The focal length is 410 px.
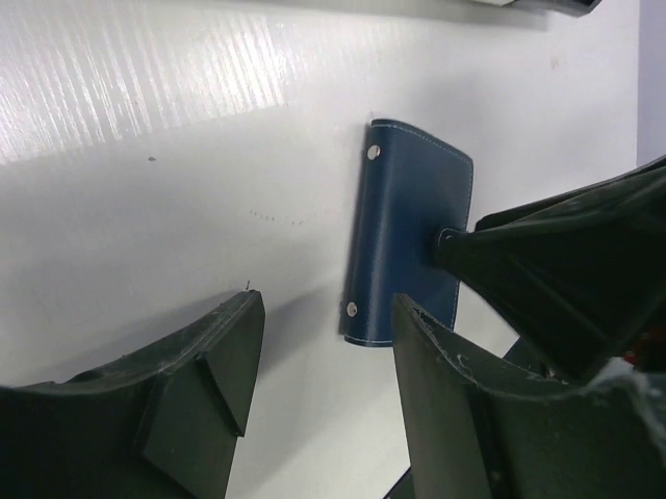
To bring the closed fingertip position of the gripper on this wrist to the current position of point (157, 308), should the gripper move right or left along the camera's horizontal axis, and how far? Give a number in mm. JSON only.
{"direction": "left", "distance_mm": 55}

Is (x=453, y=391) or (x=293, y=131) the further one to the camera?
(x=293, y=131)

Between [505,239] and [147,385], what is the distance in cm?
14.3

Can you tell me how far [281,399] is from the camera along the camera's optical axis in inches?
6.87

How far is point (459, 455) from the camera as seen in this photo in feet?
0.213

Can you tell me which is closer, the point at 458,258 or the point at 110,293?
the point at 110,293

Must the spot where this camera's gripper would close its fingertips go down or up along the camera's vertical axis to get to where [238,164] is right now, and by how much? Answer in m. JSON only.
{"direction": "up", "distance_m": 0.049}

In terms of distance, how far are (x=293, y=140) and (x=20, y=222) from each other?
0.097 meters

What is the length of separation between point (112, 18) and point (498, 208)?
0.829 feet

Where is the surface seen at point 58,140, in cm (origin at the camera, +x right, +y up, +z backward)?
(-7.8, 3.1, -11.2)

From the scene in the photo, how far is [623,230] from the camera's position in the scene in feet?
0.427

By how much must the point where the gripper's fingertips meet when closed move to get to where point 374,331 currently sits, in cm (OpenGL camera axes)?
(2.1, -1.9, -3.7)

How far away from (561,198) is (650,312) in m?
0.066

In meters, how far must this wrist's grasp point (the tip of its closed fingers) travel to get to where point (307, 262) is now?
0.031

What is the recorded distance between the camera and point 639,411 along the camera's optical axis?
31 mm

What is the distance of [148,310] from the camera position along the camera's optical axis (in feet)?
0.437

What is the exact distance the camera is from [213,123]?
0.142 metres

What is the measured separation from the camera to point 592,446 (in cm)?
3.5

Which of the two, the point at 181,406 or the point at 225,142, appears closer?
the point at 181,406

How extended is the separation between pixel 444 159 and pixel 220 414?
6.54 inches

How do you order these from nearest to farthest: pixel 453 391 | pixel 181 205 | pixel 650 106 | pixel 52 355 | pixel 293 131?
pixel 453 391 < pixel 52 355 < pixel 181 205 < pixel 293 131 < pixel 650 106

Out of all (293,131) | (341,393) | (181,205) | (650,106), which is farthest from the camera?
(650,106)

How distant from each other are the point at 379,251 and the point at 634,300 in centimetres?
9.8

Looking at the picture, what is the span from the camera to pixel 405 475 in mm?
245

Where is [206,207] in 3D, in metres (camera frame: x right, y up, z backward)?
(-0.046, 0.016, -0.144)

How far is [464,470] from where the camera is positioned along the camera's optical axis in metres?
0.065

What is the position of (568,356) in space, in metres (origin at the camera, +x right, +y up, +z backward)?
(0.086, -0.038, -0.150)
